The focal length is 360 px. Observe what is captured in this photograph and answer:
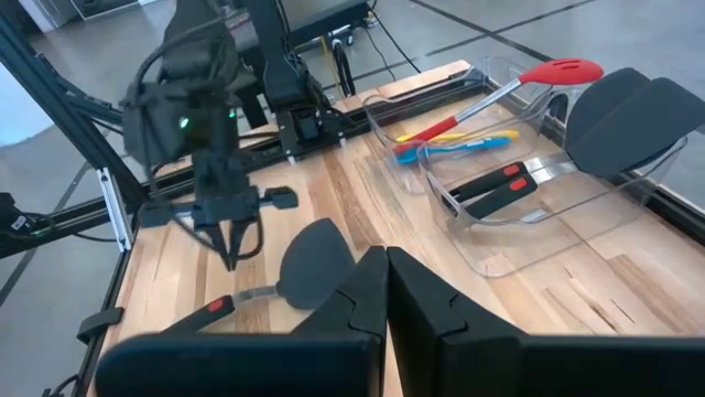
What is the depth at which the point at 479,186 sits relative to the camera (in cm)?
49.3

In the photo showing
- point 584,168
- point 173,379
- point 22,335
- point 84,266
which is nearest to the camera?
point 173,379

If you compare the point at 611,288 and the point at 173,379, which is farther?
the point at 611,288

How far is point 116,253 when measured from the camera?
24.63 inches

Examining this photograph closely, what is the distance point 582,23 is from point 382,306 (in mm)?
3731

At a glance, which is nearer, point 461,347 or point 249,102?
point 461,347

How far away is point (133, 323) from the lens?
494 mm

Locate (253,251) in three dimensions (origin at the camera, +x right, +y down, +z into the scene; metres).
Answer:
(-0.143, 0.076, 0.518)

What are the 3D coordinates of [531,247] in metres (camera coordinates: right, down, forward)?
(0.220, 0.059, 0.440)

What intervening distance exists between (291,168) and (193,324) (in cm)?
34.1

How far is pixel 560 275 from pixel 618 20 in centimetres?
339.3

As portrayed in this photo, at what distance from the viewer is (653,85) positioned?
1.274 ft

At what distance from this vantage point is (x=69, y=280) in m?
1.952

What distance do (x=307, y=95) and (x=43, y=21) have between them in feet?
20.127

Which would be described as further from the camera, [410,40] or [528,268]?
[410,40]

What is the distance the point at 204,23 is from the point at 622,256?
532 millimetres

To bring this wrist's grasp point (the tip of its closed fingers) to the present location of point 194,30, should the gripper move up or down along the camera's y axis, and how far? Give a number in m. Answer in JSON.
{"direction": "up", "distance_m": 0.193}

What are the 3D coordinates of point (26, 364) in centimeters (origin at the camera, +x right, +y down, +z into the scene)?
(-145.8, 73.6, 159.2)

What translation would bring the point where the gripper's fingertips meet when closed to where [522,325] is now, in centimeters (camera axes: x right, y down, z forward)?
(16.7, 11.3, 26.3)

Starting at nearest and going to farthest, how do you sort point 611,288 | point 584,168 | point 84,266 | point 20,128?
point 611,288, point 584,168, point 84,266, point 20,128

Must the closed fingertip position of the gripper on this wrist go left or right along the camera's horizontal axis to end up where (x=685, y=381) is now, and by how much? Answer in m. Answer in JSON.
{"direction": "right", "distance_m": 0.023}

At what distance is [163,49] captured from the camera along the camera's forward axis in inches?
14.25

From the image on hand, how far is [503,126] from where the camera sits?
2.059 ft

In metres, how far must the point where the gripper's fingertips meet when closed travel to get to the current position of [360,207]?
0.456

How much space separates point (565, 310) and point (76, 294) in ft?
7.440

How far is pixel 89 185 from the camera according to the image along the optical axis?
273.5 cm

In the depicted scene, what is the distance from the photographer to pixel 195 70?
1.166 ft
